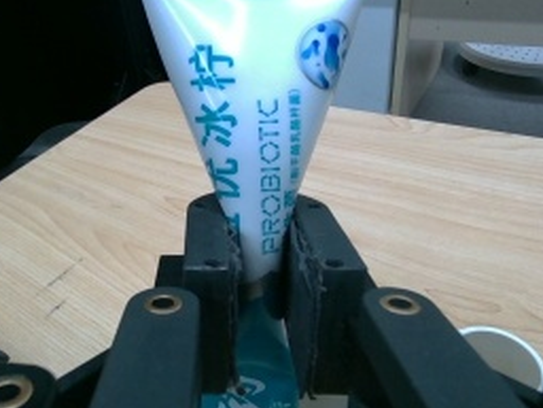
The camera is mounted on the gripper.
Question: Taking the surface at (100, 209) as the closer one, how much farther is the surface at (109, 156) (inches)?
Answer: The front-to-back separation from the surface at (100, 209) back to the surface at (109, 156) is 2.4 in.

Question: Taking the surface at (259, 43) as the closer one, how much farther is the surface at (278, 302) (inches)?
Answer: The front-to-back separation from the surface at (259, 43) back to the surface at (278, 302) is 0.8 in.

Question: Taking the surface at (353, 177) as the closer one, how much farther is the surface at (7, 20) (inches)?
Answer: The front-to-back separation from the surface at (353, 177) back to the surface at (7, 20) is 35.5 in.

Question: i need the depth for the surface at (132, 39)
I need it in inches.
Answer: The distance between the lens and the surface at (132, 39) is 53.0 in.

Question: Give an estimate of the distance between the surface at (7, 20) and the surface at (100, 209). I need it in inches.
Answer: In the real scene, the surface at (7, 20) and the surface at (100, 209) are separated by 48.8 in, point to point.

